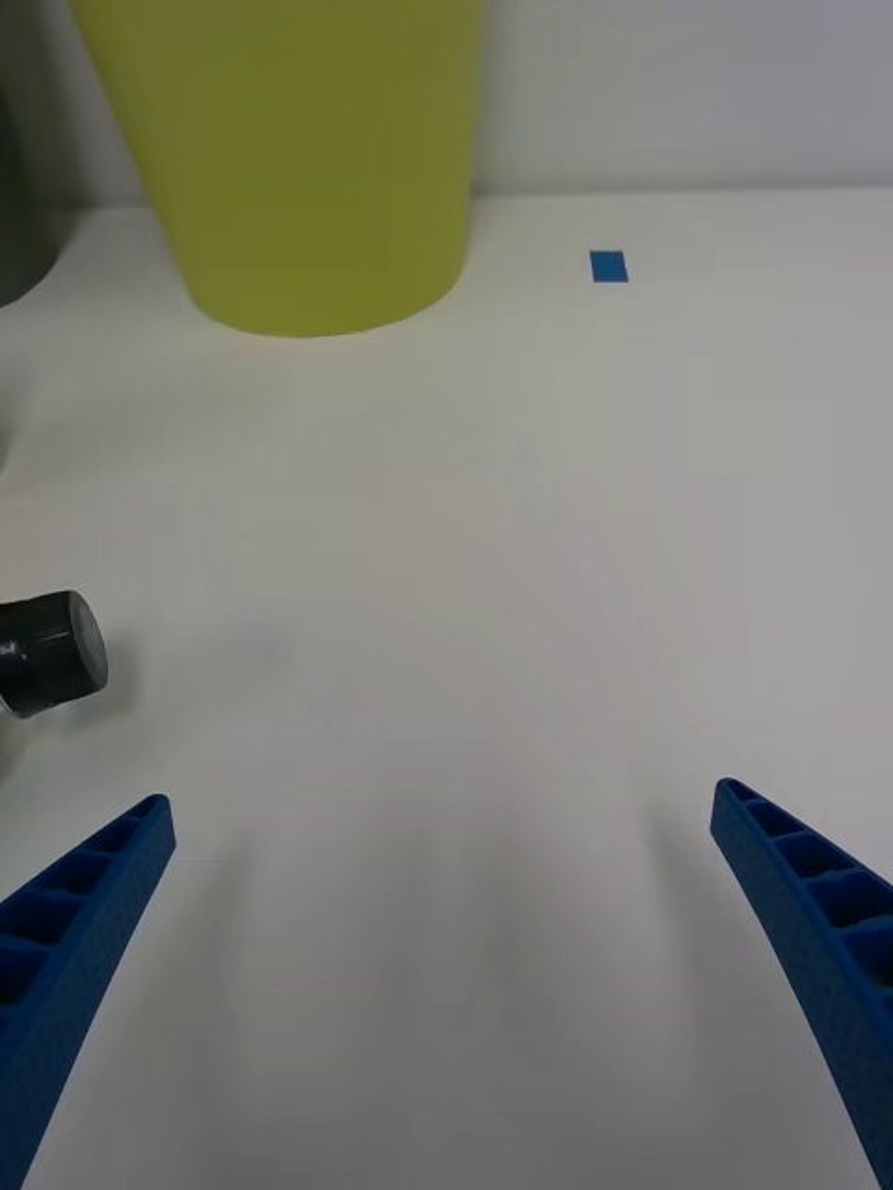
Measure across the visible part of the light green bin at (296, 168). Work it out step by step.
Actual size ≈ 15.6 cm
Opposite edges: (138, 169), (471, 169)
Apparent size = 471 − 138 = 333 px
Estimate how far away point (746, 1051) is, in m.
0.165
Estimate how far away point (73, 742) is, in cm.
22.2
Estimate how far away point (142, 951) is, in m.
0.181
